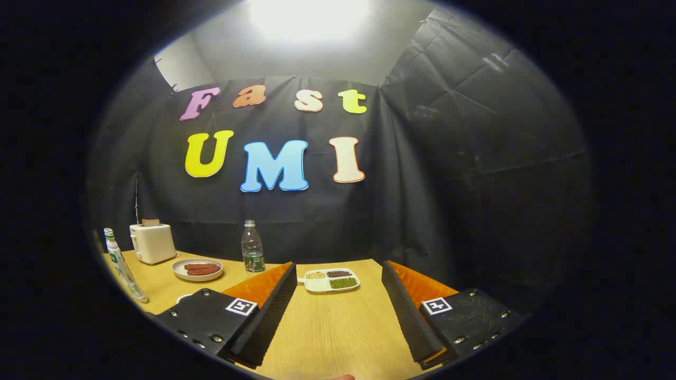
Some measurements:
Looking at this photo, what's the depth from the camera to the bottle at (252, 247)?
Around 40.9 centimetres
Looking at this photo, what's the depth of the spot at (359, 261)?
Around 56.7 centimetres
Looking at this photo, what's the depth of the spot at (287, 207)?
Around 77.3 centimetres
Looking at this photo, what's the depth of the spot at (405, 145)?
Around 82.8 centimetres
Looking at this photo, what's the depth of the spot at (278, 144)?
Around 80.9 centimetres
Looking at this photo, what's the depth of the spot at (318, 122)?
Around 88.9 centimetres
